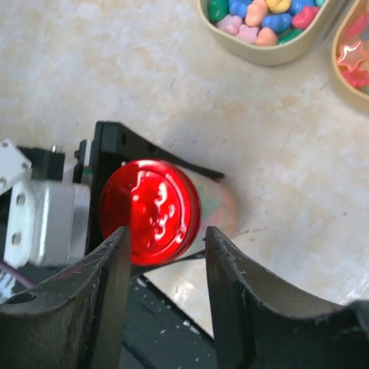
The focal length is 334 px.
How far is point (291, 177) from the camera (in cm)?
28.4
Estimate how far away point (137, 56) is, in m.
0.340
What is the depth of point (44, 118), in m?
0.377
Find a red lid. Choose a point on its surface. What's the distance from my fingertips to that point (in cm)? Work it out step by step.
Where the fingertips would meet: pixel (167, 232), depth ≈ 14.9 cm
Red lid: pixel (151, 211), depth ≈ 19.2 cm
Forward = object depth - fingertip depth = 19.2 - 14.9 = 4.3 cm
Right of the fingertips ≈ -1.1 cm
Down from the fingertips ≈ -0.6 cm
Total distance = √(forward² + right² + down²) = √(4.3² + (-1.1)² + (-0.6)²) = 4.5 cm
